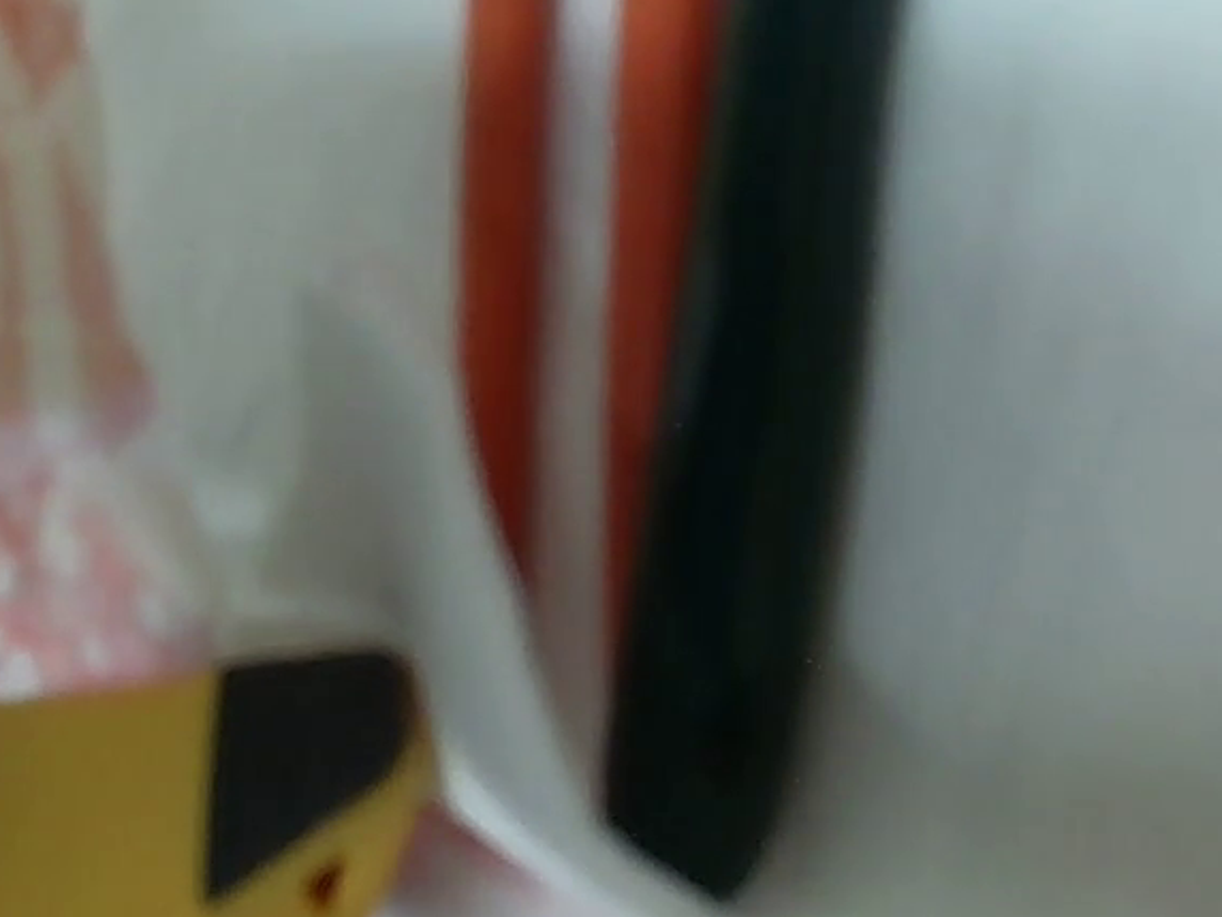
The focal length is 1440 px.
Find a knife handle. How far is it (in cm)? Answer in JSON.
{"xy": [757, 325], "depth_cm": 9.3}
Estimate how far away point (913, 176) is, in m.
0.09
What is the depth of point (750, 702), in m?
0.10
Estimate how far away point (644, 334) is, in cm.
10.7
